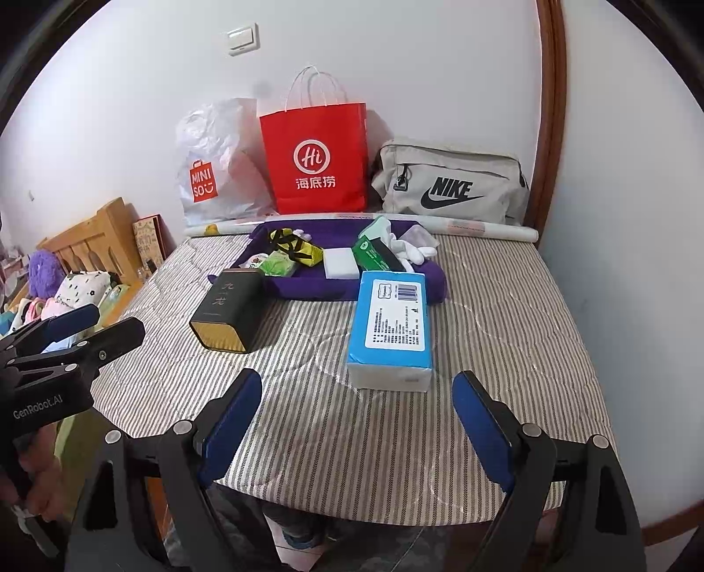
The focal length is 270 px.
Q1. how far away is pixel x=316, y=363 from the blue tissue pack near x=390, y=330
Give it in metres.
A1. Around 0.111 m.

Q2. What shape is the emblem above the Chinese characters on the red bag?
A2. It is a circle.

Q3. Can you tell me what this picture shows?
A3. Black gripper jaws with blue pads reach toward a cloth-covered surface holding a blue and white box, a dark box, a purple container of small items, and several bags against a white wall.

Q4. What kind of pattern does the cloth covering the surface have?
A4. It has thin dark stripes on a light background.

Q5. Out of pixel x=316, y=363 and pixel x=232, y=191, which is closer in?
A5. Pixel x=316, y=363.

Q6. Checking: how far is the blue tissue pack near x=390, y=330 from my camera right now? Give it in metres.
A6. Around 0.301 m.

